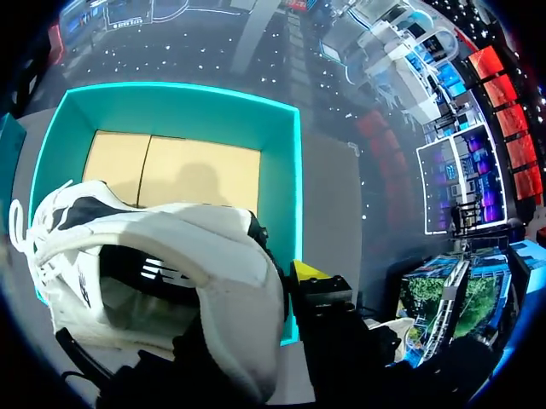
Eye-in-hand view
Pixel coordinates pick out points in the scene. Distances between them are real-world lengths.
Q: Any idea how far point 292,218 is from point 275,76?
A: 39.9cm
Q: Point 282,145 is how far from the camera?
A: 24.3cm
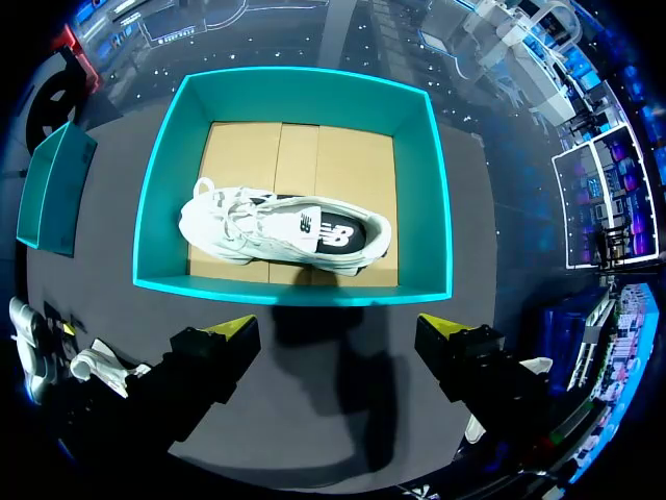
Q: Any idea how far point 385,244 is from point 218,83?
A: 33.1cm
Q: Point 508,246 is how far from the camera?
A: 44.0cm
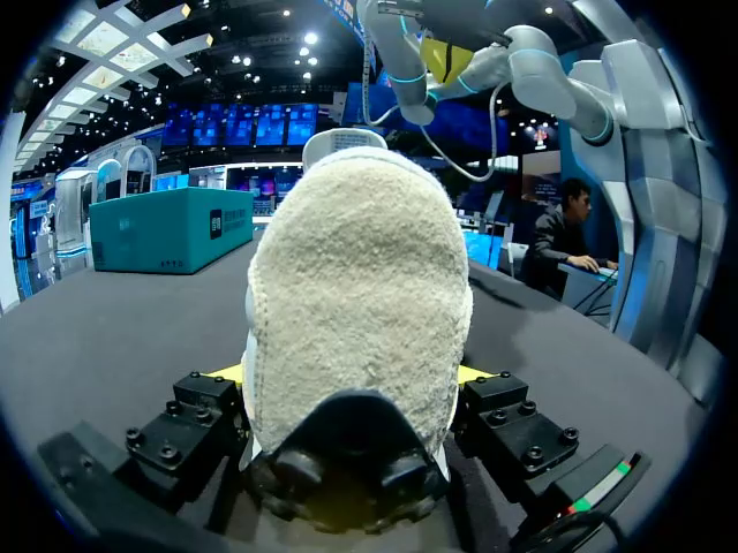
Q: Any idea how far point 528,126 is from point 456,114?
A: 222.1cm
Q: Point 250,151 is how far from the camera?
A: 463.7cm
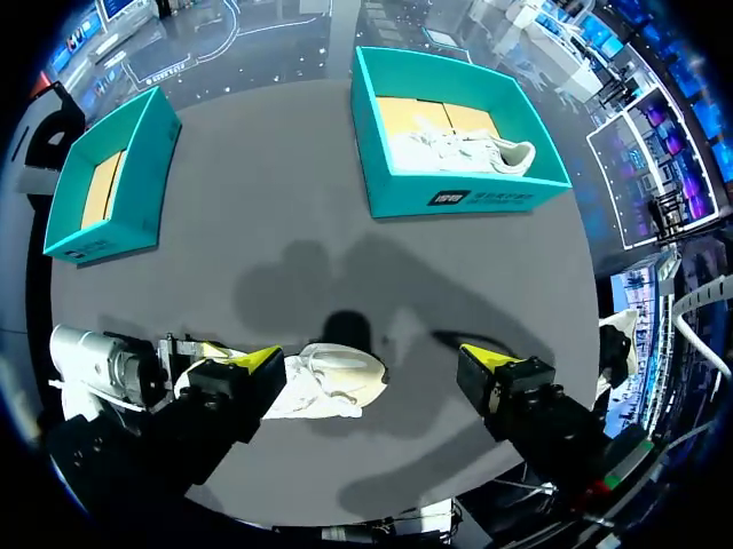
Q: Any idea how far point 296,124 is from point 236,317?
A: 37.3cm
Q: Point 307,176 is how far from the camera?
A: 39.1cm
